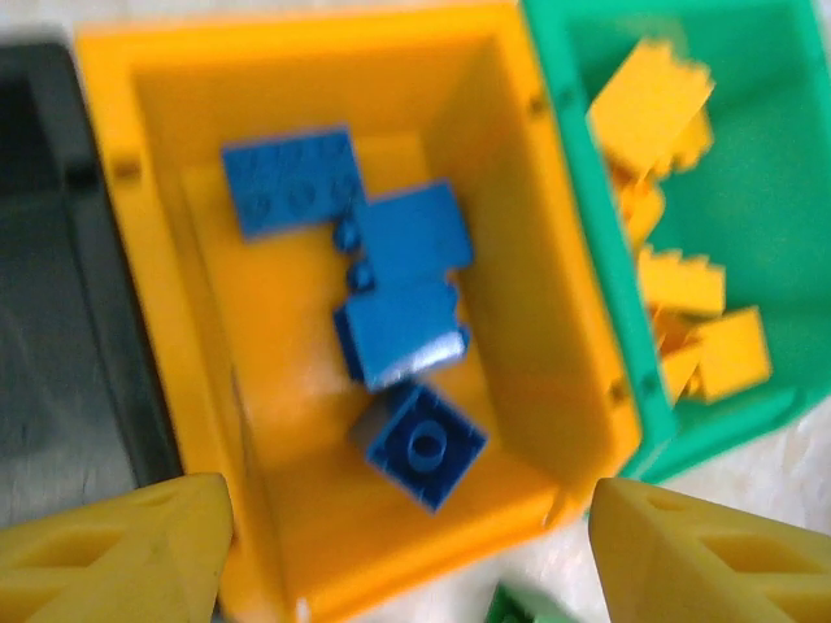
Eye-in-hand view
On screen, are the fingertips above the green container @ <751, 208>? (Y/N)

N.

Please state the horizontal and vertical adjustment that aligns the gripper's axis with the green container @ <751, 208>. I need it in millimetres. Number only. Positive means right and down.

+145, -18

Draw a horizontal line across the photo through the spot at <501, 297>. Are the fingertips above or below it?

Below.

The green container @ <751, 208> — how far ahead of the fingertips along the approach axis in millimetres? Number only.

146

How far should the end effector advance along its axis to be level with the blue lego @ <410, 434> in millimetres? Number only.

66

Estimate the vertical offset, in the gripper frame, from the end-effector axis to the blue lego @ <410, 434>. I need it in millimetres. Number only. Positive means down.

+38

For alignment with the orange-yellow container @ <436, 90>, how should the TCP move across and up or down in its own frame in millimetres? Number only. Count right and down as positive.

+8, -65

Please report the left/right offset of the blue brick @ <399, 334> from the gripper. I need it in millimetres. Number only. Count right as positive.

-4

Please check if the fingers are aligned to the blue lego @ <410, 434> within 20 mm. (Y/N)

N.

